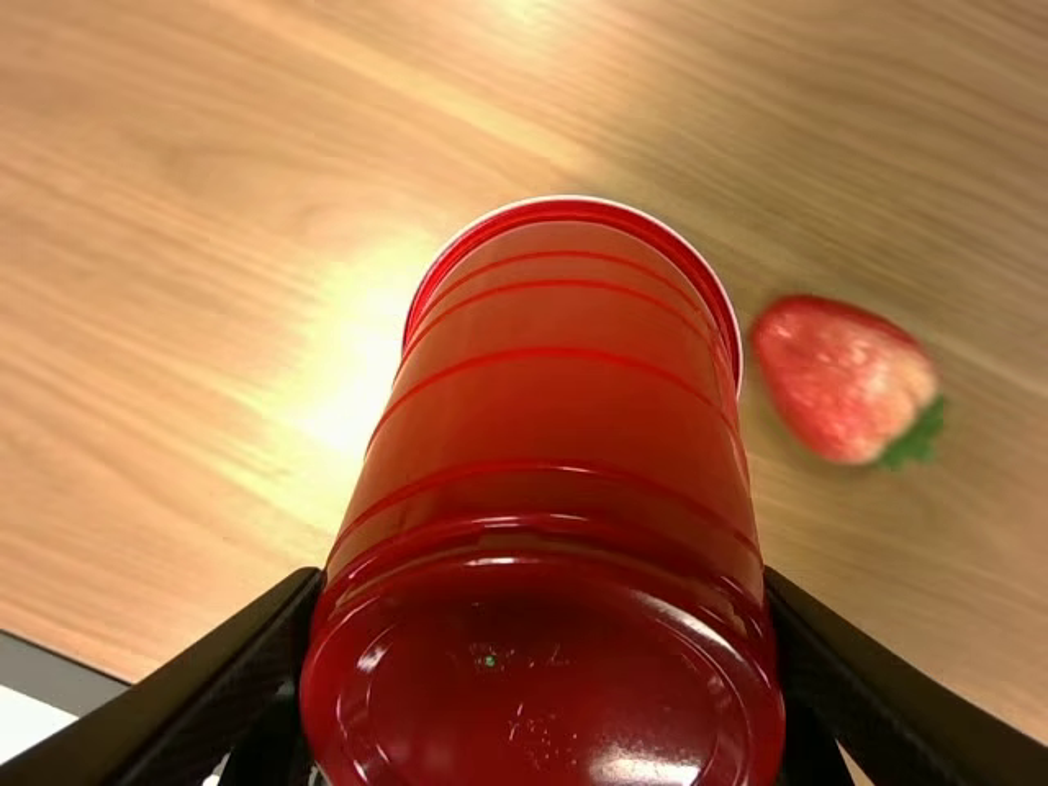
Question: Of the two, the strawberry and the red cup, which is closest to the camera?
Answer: red cup

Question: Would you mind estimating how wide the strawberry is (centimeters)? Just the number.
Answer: 6.0

